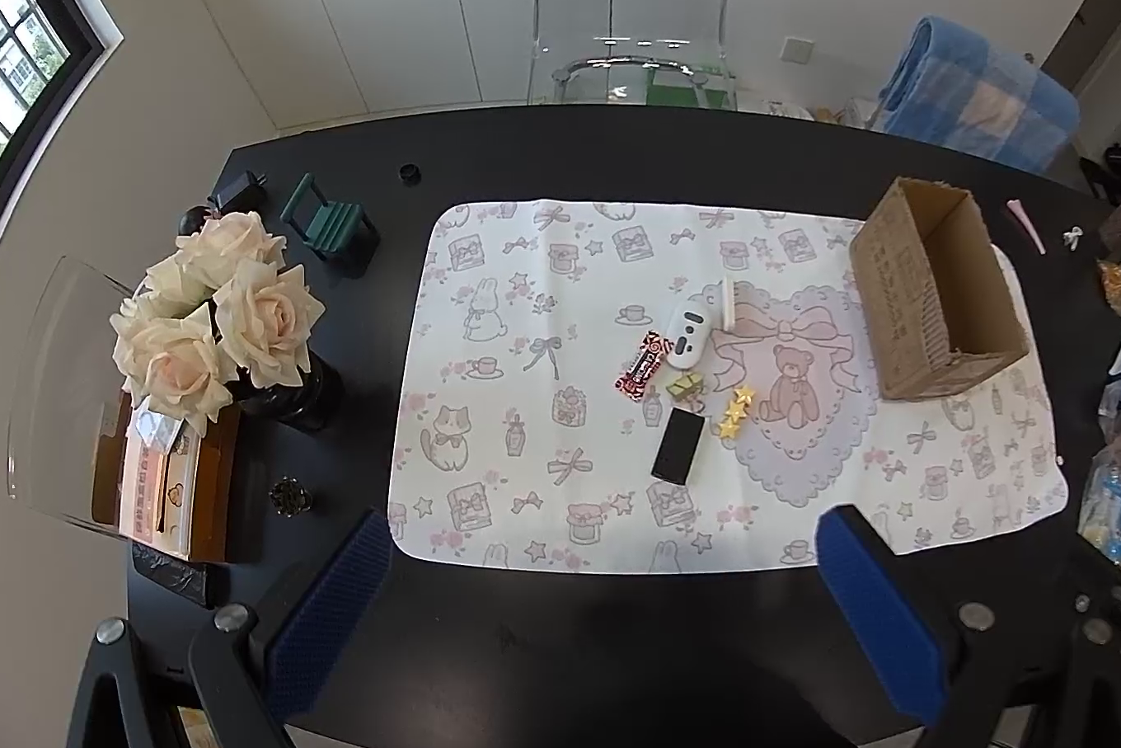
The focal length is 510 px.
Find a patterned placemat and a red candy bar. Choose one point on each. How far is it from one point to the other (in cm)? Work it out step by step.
Patterned placemat: pixel (521, 453), depth ≈ 46.1 cm
Red candy bar: pixel (631, 383), depth ≈ 47.9 cm
Offset in the image plane ≈ 12.1 cm
Depth offset = 47.9 - 46.1 = 1.8 cm
Straight-line distance = √(offset in the image plane² + depth offset²) = √(12.1² + 1.8²) = 12.2 cm
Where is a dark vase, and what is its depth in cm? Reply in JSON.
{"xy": [311, 405], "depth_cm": 43.0}
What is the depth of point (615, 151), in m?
0.589
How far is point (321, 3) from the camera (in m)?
1.031
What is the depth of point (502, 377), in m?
0.487
